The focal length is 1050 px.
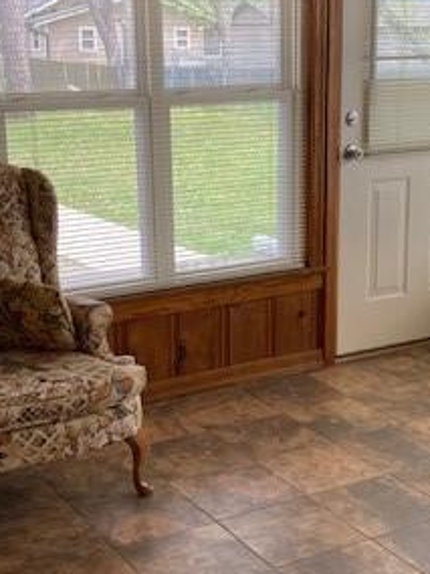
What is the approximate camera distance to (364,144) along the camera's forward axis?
4.53 meters

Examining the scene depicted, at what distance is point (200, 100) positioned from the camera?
413 cm

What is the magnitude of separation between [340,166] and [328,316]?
0.65 metres

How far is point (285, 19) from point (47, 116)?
1074mm

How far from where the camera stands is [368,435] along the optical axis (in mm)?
3868

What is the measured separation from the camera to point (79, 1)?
12.5ft

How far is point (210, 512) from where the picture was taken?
10.8ft

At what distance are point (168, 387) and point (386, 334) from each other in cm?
113

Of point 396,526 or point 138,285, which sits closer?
point 396,526

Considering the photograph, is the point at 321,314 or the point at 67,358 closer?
the point at 67,358

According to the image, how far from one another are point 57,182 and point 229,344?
3.29 feet

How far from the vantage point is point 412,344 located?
4.90 meters

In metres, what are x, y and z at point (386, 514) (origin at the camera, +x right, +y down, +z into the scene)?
(0.53, 0.71, 3.24)

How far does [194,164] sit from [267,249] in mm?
511

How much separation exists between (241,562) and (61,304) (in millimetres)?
998

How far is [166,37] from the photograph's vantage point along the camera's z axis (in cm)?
401

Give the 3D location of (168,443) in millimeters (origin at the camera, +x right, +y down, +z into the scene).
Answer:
(-167, 567, 3825)

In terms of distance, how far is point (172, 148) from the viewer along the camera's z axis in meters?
4.12

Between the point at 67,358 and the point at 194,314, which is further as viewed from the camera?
the point at 194,314

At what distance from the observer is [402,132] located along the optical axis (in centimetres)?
461

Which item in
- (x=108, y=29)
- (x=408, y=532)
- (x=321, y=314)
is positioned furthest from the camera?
(x=321, y=314)

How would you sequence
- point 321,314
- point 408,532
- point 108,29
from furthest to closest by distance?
point 321,314 > point 108,29 > point 408,532

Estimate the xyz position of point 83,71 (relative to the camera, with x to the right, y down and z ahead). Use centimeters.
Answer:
(-47, -78, 388)
